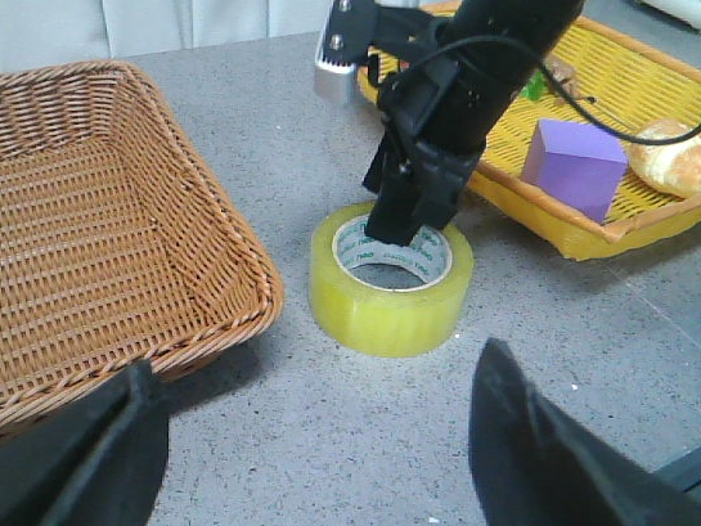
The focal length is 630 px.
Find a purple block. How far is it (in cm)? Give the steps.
Location: (575, 167)
Edges: (532, 142), (618, 185)
Size in pixels = √((618 − 532)² + (185 − 142)²) = 96 px
True size ≈ 7.2 cm
Distance = focal length × true size ÷ size in pixels = 630 × 7.2 ÷ 96 = 47.2 cm
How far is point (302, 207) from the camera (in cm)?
53.2
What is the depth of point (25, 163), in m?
0.528
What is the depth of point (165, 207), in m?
0.468
